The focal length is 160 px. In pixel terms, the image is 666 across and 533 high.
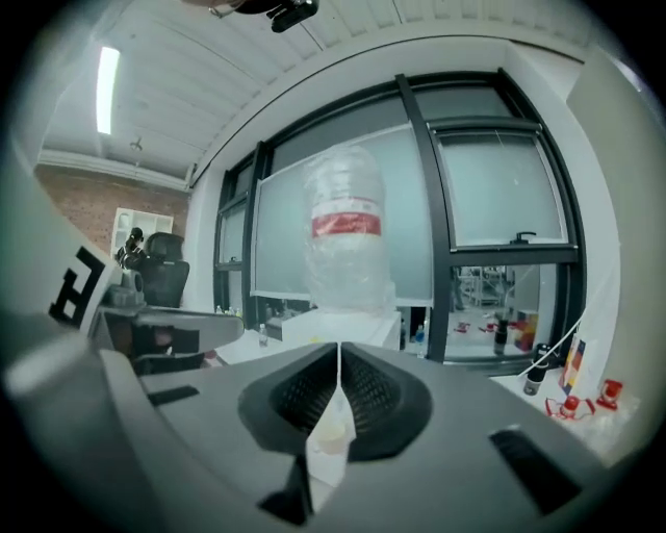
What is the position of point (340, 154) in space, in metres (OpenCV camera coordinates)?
(0.011, -0.313, 0.393)

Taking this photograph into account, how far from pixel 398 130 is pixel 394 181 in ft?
1.406

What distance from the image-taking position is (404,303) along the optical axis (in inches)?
33.53

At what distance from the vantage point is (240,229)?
1.715 m

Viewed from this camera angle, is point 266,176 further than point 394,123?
Yes

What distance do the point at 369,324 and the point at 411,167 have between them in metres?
0.974

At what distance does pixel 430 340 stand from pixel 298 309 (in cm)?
101.6

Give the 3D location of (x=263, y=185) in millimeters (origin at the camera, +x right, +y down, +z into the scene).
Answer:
(-804, -873, 1541)

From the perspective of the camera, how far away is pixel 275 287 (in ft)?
4.509

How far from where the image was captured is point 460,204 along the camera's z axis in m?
0.708

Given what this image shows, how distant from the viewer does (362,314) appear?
41.7 cm

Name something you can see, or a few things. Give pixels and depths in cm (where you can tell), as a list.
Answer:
- cup (328, 432)
- bottle (349, 240): 38.0 cm

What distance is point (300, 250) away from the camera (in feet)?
4.071

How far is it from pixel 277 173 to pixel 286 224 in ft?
2.058

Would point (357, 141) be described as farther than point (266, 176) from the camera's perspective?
No

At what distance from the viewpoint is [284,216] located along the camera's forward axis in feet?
4.411

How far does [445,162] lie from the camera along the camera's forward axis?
2.383ft

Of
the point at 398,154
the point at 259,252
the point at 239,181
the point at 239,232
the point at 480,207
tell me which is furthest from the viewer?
the point at 239,181
